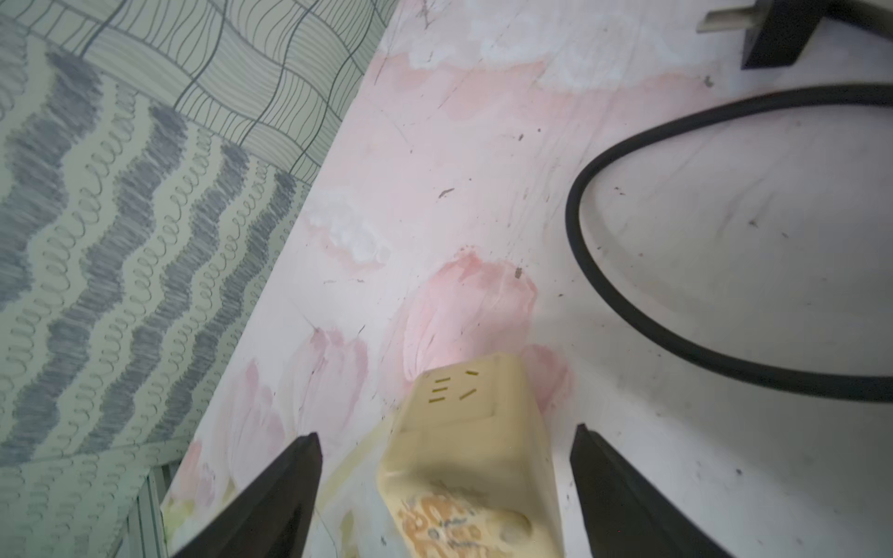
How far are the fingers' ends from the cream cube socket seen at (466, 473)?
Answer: 1.3 cm
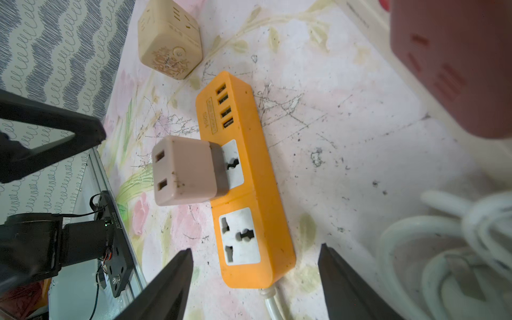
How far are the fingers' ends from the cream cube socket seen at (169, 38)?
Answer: 21.7 cm
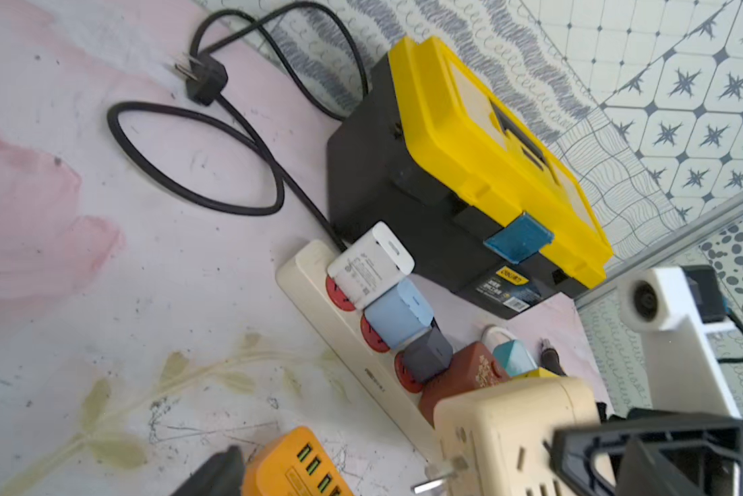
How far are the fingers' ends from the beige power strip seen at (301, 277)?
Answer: 29.8 cm
